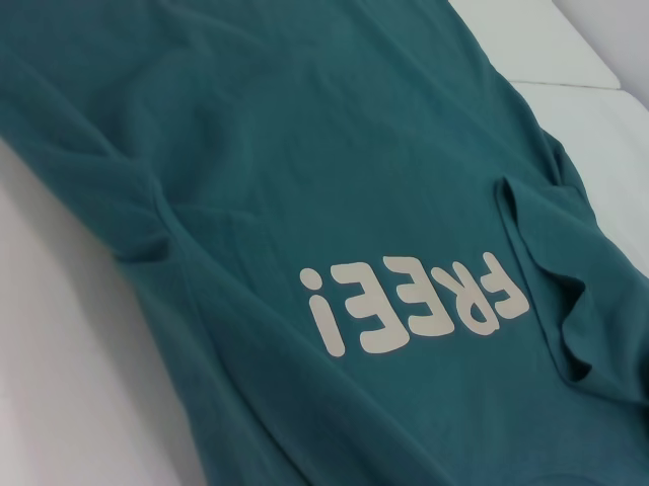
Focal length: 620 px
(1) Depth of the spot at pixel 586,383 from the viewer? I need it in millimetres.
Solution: 377 millimetres
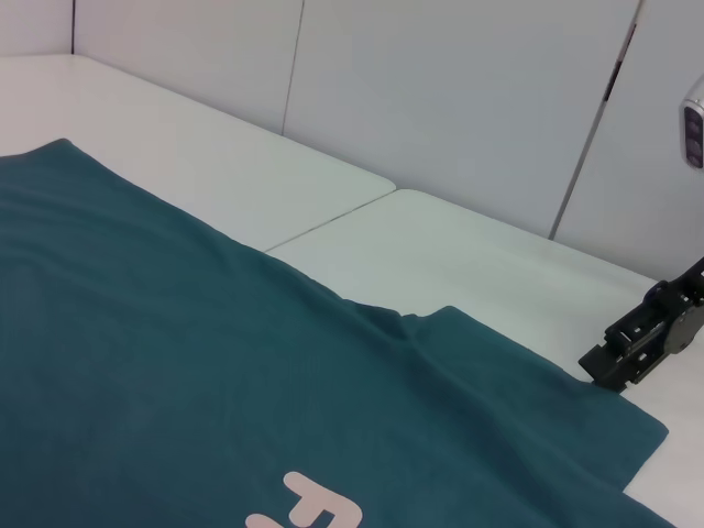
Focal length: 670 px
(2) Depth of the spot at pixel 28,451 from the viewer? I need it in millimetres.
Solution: 333 millimetres
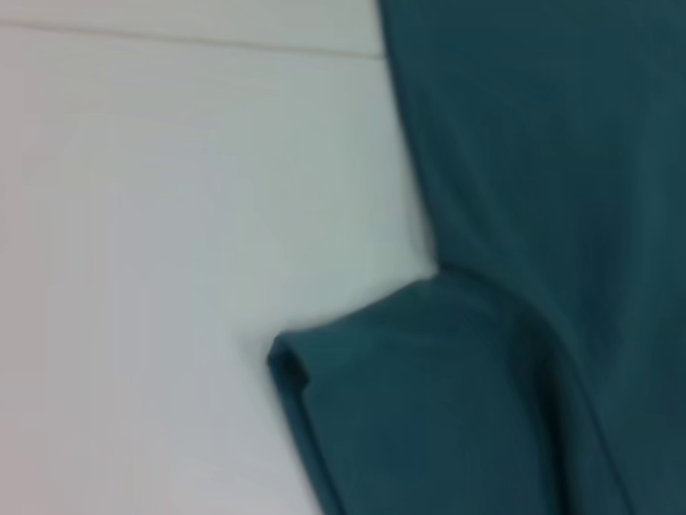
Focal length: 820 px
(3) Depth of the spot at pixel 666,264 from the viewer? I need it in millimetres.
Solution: 307 millimetres
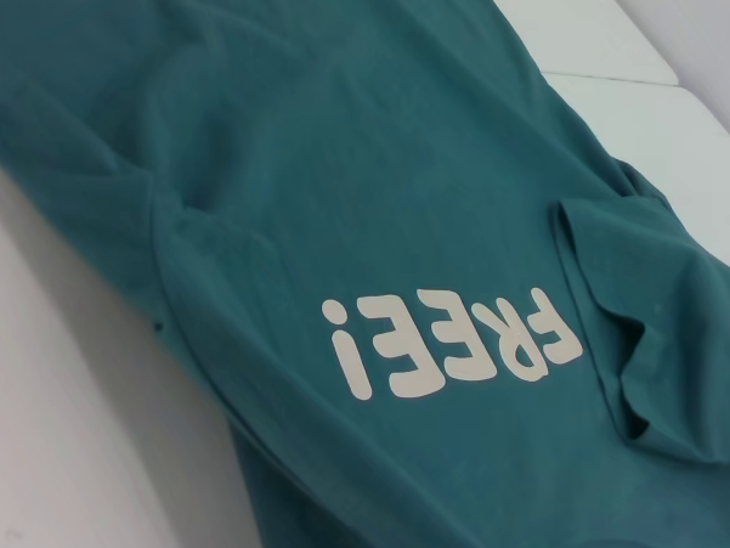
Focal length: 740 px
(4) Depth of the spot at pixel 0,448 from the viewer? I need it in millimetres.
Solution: 232 millimetres
